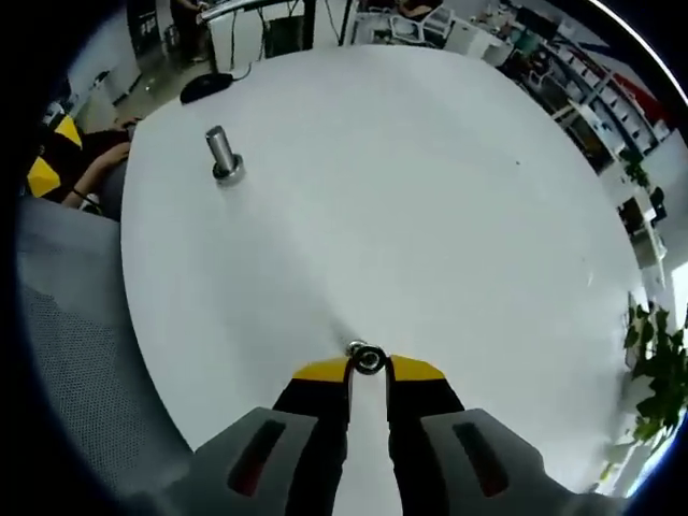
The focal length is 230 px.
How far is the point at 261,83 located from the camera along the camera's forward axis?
28.6cm

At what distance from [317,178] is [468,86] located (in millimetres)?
487

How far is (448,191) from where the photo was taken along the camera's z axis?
246 millimetres

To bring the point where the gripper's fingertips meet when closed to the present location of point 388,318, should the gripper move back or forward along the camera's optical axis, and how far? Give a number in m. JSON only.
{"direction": "forward", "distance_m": 0.059}

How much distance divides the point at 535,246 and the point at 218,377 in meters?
0.395

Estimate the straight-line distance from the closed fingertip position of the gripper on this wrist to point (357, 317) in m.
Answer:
0.058

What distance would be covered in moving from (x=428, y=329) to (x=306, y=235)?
0.138 metres

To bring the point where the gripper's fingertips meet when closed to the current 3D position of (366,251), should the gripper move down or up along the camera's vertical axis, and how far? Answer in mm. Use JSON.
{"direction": "up", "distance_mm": 60}

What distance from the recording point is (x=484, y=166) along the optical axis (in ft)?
0.911

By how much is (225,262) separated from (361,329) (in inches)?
5.36

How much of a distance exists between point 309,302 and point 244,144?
0.210 meters

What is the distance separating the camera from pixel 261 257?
18.9cm

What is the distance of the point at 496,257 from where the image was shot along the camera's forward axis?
226 mm

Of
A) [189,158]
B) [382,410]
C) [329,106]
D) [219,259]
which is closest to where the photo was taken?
[382,410]

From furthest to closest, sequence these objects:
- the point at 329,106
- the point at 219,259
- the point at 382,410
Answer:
the point at 329,106 → the point at 219,259 → the point at 382,410

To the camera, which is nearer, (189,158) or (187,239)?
(187,239)

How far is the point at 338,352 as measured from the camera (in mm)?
172

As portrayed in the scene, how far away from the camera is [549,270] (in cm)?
23.7

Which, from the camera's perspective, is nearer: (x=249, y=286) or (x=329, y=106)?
(x=249, y=286)

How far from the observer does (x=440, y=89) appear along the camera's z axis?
34.9cm

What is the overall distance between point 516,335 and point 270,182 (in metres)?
0.315

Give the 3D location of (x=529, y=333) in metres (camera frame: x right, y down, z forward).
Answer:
(0.198, 0.091, 0.200)

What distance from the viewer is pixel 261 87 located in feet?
0.920

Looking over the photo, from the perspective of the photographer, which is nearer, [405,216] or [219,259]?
[219,259]

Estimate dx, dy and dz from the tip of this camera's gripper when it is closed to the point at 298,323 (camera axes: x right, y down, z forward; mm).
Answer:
(-62, -1, 48)

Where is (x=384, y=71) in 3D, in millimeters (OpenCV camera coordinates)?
(49, -373, 344)

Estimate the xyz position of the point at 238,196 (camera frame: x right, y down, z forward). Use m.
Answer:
(-0.127, -0.063, 0.206)
